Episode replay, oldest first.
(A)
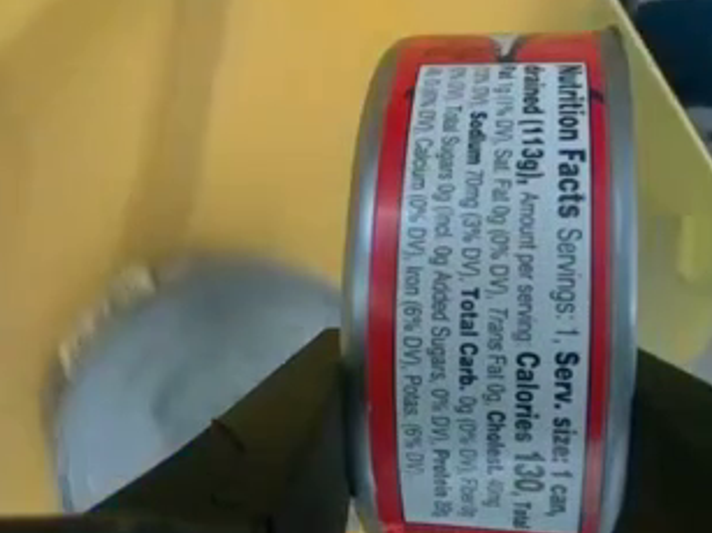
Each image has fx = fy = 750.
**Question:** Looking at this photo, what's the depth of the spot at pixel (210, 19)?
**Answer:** About 0.197 meters.

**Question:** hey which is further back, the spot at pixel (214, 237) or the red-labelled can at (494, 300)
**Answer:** The spot at pixel (214, 237).

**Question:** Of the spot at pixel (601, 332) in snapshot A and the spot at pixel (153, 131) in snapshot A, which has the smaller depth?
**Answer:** The spot at pixel (601, 332) in snapshot A.

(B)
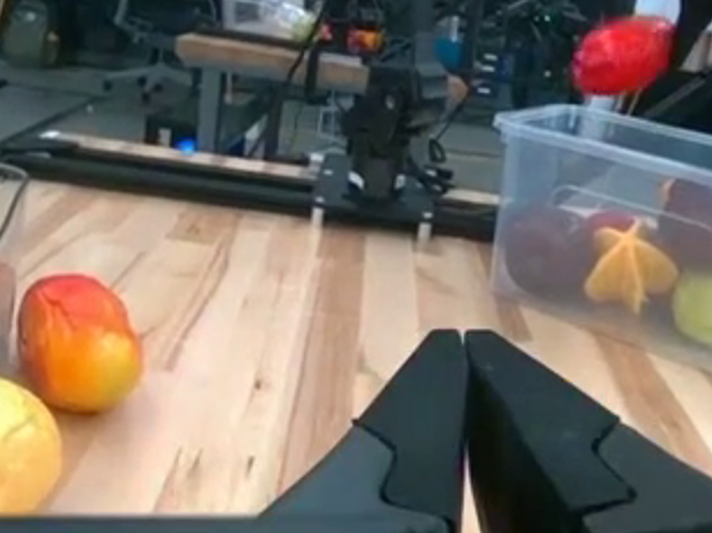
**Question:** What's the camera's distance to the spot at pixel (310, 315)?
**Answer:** About 0.561 meters.

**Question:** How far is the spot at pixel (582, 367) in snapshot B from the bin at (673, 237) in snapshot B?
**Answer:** About 0.116 meters.

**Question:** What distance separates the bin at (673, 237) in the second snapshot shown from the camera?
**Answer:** About 0.537 meters.

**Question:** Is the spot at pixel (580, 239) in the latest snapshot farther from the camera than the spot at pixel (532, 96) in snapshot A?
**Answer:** Yes.

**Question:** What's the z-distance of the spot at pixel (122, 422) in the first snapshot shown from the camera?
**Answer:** About 0.168 meters.

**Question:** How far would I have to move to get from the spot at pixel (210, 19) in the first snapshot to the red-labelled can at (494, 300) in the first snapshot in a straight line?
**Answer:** About 0.143 meters.

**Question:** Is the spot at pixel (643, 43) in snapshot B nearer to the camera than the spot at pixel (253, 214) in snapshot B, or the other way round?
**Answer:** The spot at pixel (643, 43) in snapshot B.

